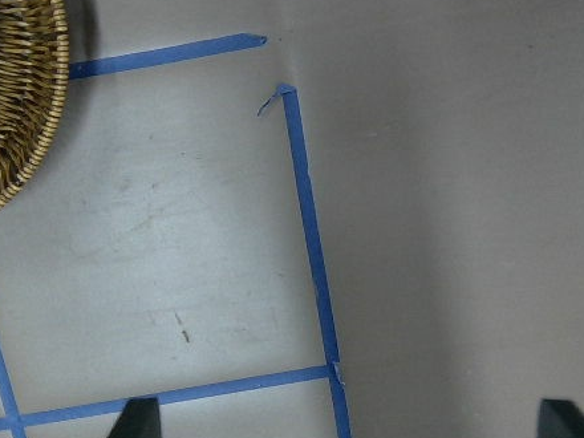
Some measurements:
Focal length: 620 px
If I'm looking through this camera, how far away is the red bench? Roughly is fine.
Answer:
I'd need a view that shows the red bench, and this one doesn't.
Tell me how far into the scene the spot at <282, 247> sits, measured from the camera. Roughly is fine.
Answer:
17 inches
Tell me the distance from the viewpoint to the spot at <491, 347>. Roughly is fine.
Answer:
18 inches
